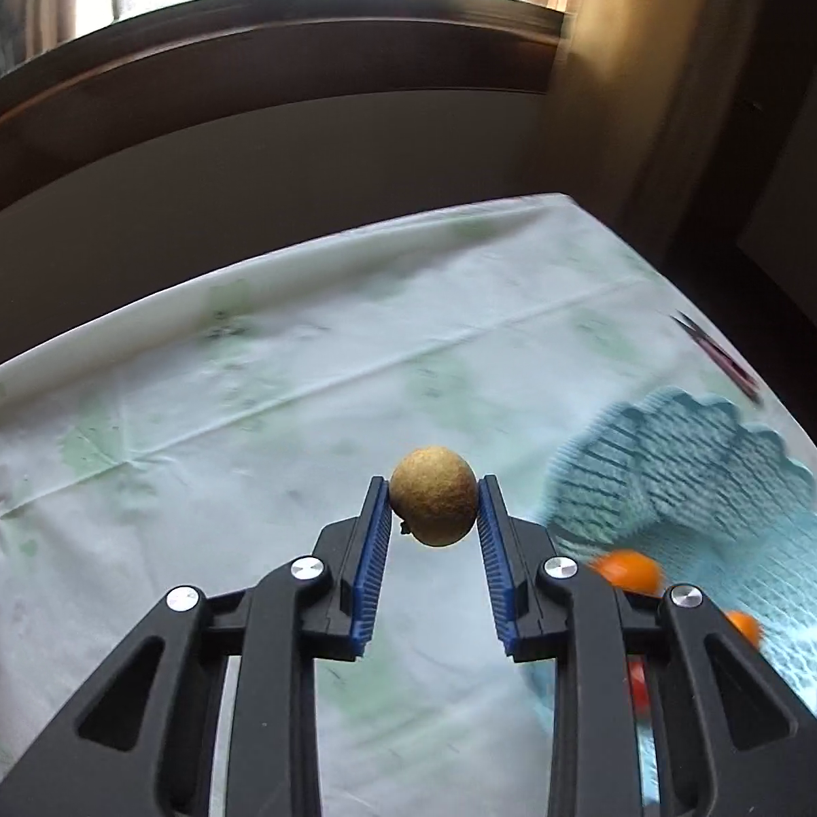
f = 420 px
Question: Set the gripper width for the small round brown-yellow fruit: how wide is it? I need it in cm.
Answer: About 2.4 centimeters.

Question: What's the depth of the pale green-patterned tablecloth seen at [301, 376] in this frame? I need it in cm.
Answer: About 24.3 centimeters.

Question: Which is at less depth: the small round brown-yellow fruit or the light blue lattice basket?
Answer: The small round brown-yellow fruit.

